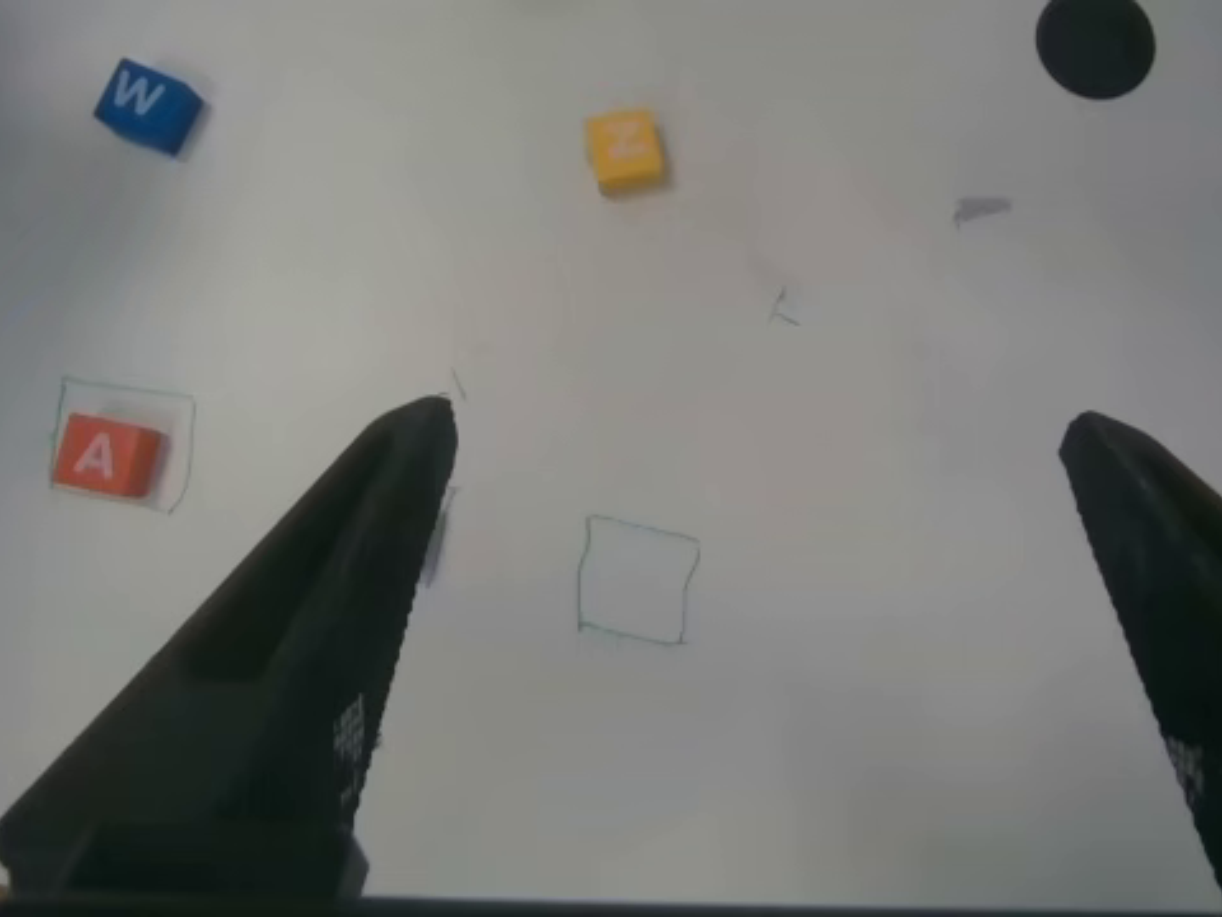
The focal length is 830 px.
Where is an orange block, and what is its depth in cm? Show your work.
Pixel: (108, 449)
Edge pixels: (99, 491), (116, 422)
Size in pixels = √((116 − 99)² + (491 − 422)²) = 71 px
Actual size ≈ 2.9 cm
Depth = focal length × actual size / size in pixels = 830 × 2.9 / 71 = 33.9 cm
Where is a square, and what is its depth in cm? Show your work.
Pixel: (640, 561)
Edge pixels: (626, 636), (645, 525)
Size in pixels = √((645 − 626)² + (636 − 525)²) = 113 px
Actual size ≈ 4.8 cm
Depth = focal length × actual size / size in pixels = 830 × 4.8 / 113 = 35.3 cm
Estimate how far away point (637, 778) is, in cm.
35.2
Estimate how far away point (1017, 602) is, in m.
0.369
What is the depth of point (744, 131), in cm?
38.1
